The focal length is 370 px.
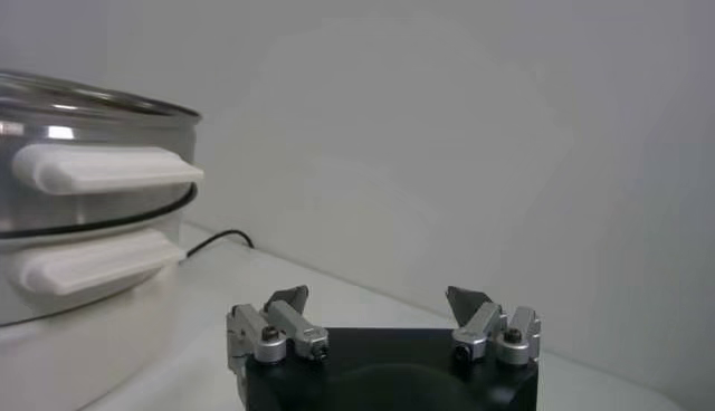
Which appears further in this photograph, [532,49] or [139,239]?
[532,49]

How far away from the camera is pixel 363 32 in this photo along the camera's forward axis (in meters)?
0.502

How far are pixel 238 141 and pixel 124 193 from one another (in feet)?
1.240

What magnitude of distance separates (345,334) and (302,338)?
0.080ft

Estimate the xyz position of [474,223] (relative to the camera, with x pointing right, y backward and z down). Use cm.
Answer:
(15.1, -49.0, 2.3)

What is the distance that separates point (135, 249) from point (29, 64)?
816 mm

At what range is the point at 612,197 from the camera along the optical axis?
43.0 cm

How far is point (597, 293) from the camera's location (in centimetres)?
45.4

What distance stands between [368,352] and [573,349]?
446mm

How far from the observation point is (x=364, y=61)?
0.508 metres

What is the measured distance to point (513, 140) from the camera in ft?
1.499

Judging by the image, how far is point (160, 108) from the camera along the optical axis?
39.0cm

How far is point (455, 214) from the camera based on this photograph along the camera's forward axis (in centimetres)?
49.7

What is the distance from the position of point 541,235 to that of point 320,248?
317 mm

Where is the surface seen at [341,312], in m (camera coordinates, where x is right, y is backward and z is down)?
(-0.027, -0.488, 0.140)

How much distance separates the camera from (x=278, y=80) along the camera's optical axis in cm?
55.8

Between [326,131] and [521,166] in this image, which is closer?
[521,166]

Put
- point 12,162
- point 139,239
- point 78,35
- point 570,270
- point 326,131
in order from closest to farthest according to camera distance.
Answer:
point 12,162, point 139,239, point 570,270, point 326,131, point 78,35

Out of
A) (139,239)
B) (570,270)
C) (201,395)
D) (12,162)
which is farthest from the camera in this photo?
(570,270)

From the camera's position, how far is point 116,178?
0.635ft

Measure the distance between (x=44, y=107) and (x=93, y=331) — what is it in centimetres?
15.1

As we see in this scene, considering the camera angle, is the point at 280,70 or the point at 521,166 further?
the point at 280,70

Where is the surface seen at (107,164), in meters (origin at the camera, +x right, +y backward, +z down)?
(-0.139, -0.198, -0.023)
